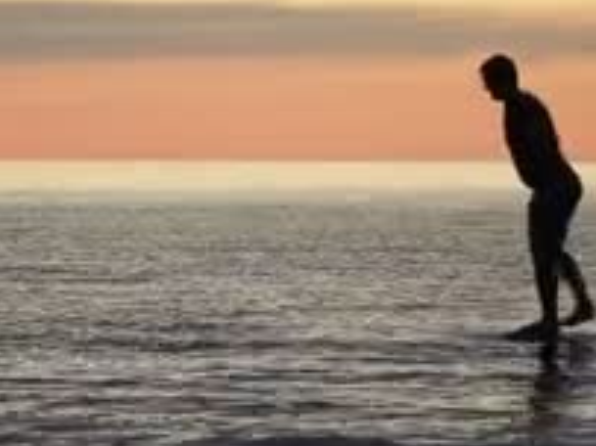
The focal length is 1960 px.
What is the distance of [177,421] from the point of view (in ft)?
53.6

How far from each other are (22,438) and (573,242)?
4084 cm

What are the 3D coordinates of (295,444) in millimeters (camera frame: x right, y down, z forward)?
(-23, 1689, 14969)

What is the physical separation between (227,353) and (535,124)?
13.9ft

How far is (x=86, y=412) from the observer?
16926 millimetres

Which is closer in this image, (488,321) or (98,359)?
(98,359)

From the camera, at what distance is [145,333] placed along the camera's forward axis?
24.5m

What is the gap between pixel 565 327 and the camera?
2309 cm

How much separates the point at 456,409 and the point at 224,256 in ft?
96.7

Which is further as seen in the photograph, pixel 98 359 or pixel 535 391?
pixel 98 359

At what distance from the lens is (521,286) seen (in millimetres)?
34552

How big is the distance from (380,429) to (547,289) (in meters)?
5.72

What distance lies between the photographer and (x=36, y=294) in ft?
105

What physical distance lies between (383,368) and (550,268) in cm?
228

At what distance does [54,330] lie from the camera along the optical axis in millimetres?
25082

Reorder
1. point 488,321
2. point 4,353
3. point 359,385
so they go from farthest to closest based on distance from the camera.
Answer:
point 488,321, point 4,353, point 359,385

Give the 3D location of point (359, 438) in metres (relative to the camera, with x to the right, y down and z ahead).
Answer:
(0.48, 1.67, 15.22)

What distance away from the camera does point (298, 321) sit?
2632cm

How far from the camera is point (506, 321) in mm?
25992

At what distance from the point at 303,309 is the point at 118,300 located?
346cm

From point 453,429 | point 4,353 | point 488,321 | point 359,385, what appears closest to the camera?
point 453,429

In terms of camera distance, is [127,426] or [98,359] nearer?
[127,426]

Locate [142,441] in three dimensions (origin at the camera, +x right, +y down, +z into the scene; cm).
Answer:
(-121, 170, 1525)
